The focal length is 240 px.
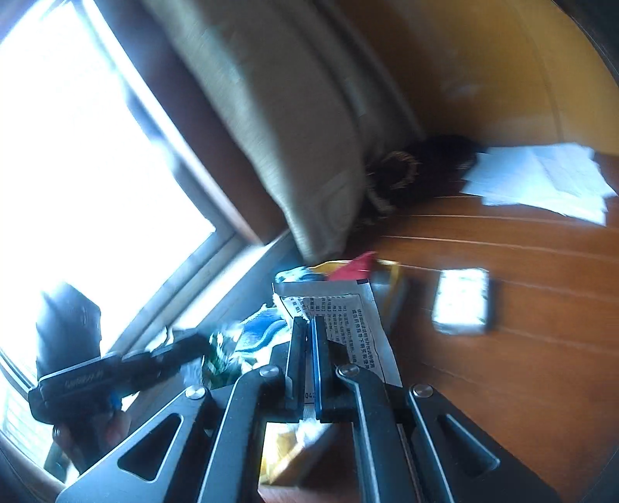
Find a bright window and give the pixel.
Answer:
(77, 155)

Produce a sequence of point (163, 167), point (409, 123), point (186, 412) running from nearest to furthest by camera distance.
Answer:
1. point (186, 412)
2. point (163, 167)
3. point (409, 123)

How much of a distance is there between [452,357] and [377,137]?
0.447 metres

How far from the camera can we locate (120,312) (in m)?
0.398

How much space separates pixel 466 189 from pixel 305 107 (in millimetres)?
334

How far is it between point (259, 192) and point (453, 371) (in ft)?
1.300

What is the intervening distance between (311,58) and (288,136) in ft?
0.645

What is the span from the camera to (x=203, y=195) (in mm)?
458

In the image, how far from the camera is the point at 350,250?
0.440 meters

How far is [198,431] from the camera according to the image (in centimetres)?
5.1

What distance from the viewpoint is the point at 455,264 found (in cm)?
27.7

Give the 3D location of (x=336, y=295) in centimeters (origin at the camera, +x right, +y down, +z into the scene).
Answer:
(1.8, 2.2, 15.3)

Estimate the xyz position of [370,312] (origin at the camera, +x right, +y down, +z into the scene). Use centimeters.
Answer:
(4.0, 3.2, 14.6)

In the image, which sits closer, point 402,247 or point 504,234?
point 504,234

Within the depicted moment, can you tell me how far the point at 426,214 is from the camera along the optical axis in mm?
394

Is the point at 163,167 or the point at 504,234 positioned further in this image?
the point at 163,167

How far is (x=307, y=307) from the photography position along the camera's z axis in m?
0.147

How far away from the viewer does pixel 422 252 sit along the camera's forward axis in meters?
0.333
